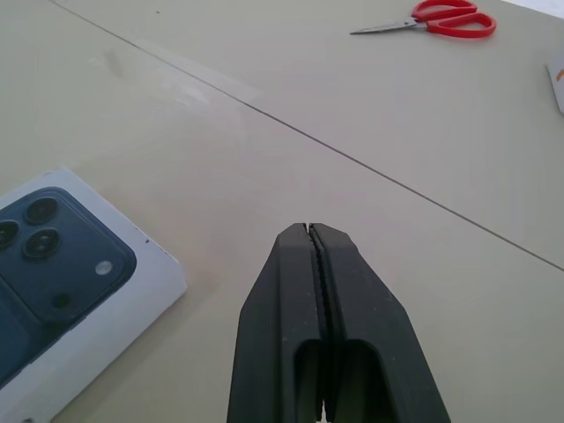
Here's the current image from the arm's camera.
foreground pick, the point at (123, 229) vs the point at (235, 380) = The point at (235, 380).
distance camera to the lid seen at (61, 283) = 0.145 m.
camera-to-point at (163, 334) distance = 0.157 m.
